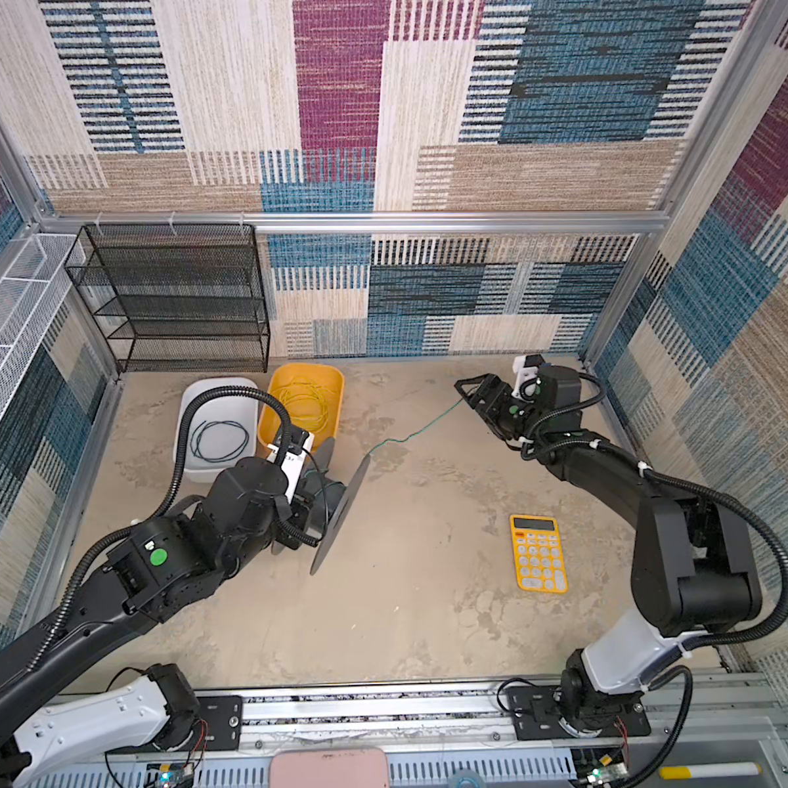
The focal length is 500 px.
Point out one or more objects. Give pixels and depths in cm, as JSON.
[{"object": "black wire shelf rack", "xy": [171, 297], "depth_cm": 112.3}]
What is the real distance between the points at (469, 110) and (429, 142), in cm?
8.0
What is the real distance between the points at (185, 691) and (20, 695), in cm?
30.6
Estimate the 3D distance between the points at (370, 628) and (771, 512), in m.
0.648
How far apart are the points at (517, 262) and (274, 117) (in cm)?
58.6
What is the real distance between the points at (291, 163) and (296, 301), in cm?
31.6
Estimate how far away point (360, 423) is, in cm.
111.5
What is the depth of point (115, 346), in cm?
122.3
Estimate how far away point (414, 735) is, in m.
0.735
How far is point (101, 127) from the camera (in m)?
0.840
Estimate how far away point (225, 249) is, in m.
1.034
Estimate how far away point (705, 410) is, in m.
0.902
